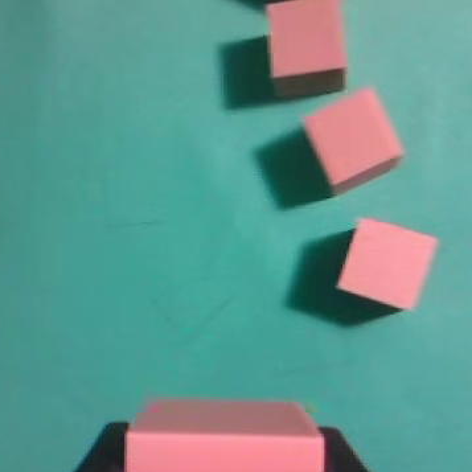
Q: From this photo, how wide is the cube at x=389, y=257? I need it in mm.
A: 31 mm wide.
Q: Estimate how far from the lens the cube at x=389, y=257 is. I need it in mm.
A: Looks like 254 mm.
